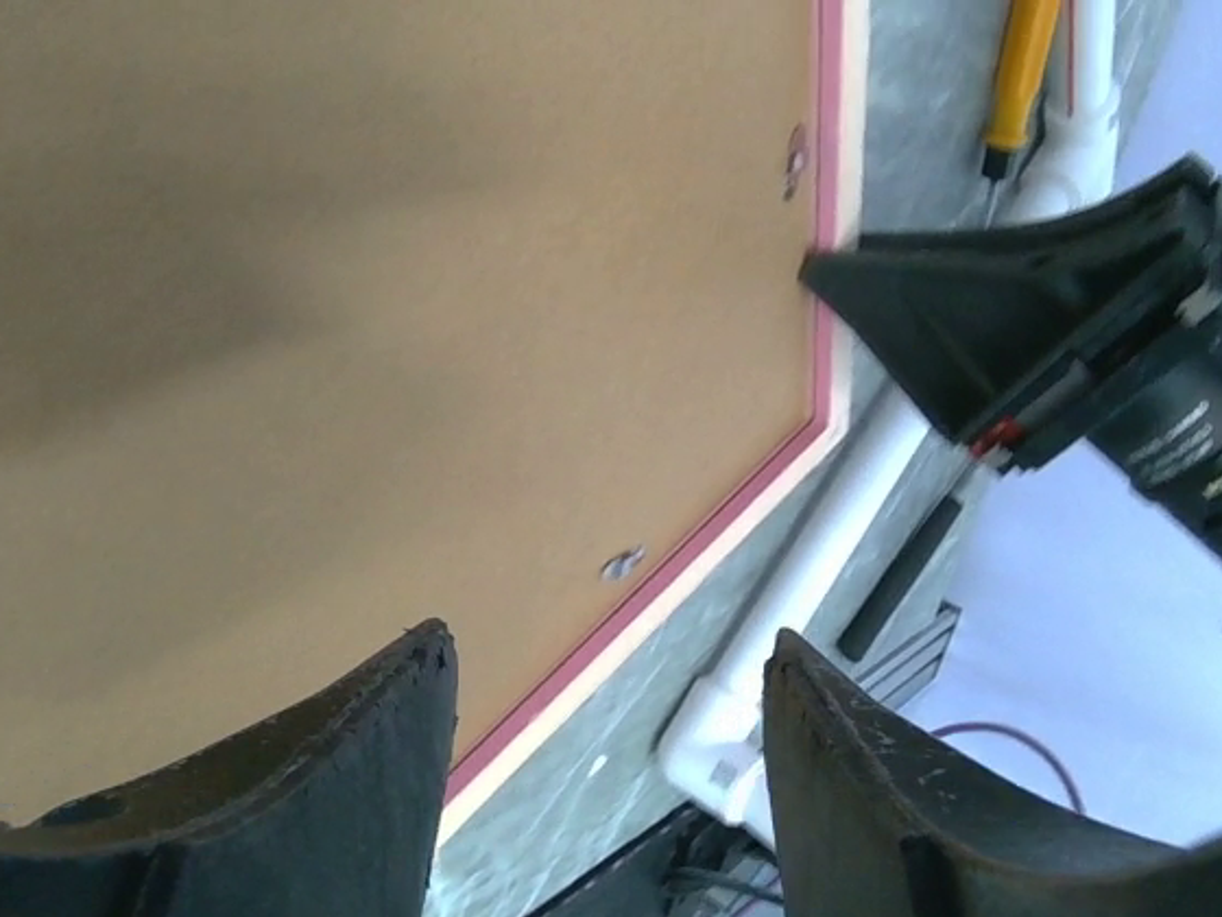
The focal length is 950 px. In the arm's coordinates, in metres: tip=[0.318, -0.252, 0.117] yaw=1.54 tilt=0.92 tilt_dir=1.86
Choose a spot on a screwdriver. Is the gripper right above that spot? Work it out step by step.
Screwdriver: pixel (1013, 125)
Spot straight below the gripper: (276, 446)
Offset right in the picture ≈ 0.358 m
Offset up in the picture ≈ 0.002 m
Picture right, in the arm's axes = (cos(yaw), sin(yaw)) = (cos(1.54), sin(1.54)) = (0.031, 1.000)
Picture up, in the arm's axes = (-sin(yaw), cos(yaw)) = (-1.000, 0.031)
Move = offset right × picture right + offset up × picture up = 0.358 × (0.031, 1.000) + 0.002 × (-1.000, 0.031) = (0.009, 0.358) m
New position = tip + move = (0.318, -0.252) + (0.009, 0.358) = (0.327, 0.106) m
Length of the move = √(0.009² + 0.358²) = 0.358 m
Lined up (within 0.02 m)? 0.358 ≥ 0.02, so no
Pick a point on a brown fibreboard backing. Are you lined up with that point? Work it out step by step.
Brown fibreboard backing: pixel (267, 306)
Spot straight below the gripper: (276, 446)
Offset right in the picture ≈ 0.005 m
Offset up in the picture ≈ 0.029 m
Picture right, in the arm's axes = (cos(yaw), sin(yaw)) = (cos(1.54), sin(1.54)) = (0.031, 1.000)
Picture up, in the arm's axes = (-sin(yaw), cos(yaw)) = (-1.000, 0.031)
Move = offset right × picture right + offset up × picture up = 0.005 × (0.031, 1.000) + 0.029 × (-1.000, 0.031) = (-0.029, 0.006) m
New position = tip + move = (0.318, -0.252) + (-0.029, 0.006) = (0.289, -0.246) m
Length of the move = √((-0.029)² + 0.006²) = 0.030 m
Lined up (within 0.02 m)? 0.030 ≥ 0.02, so no
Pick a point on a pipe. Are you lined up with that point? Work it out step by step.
Pipe: pixel (710, 763)
Spot straight below the gripper: (276, 446)
Offset right in the picture ≈ 0.148 m
Offset up in the picture ≈ -0.227 m
Picture right, in the arm's axes = (cos(yaw), sin(yaw)) = (cos(1.54), sin(1.54)) = (0.031, 1.000)
Picture up, in the arm's axes = (-sin(yaw), cos(yaw)) = (-1.000, 0.031)
Move = offset right × picture right + offset up × picture up = 0.148 × (0.031, 1.000) + (-0.227) × (-1.000, 0.031) = (0.232, 0.141) m
New position = tip + move = (0.318, -0.252) + (0.232, 0.141) = (0.550, -0.111) m
Length of the move = √(0.232² + 0.141²) = 0.271 m
Lined up (within 0.02 m)? 0.271 ≥ 0.02, so no
